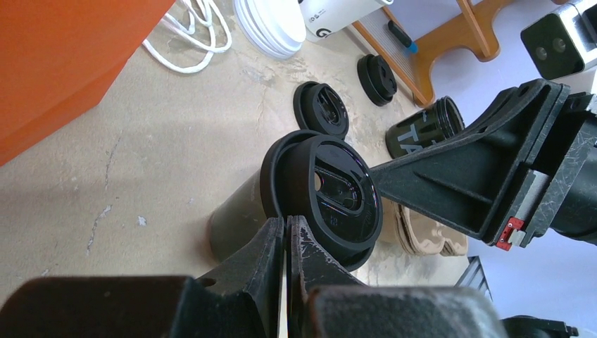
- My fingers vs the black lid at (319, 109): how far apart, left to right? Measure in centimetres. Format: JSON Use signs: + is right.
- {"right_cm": 2.7}
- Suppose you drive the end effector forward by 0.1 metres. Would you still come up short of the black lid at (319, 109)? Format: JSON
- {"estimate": true}
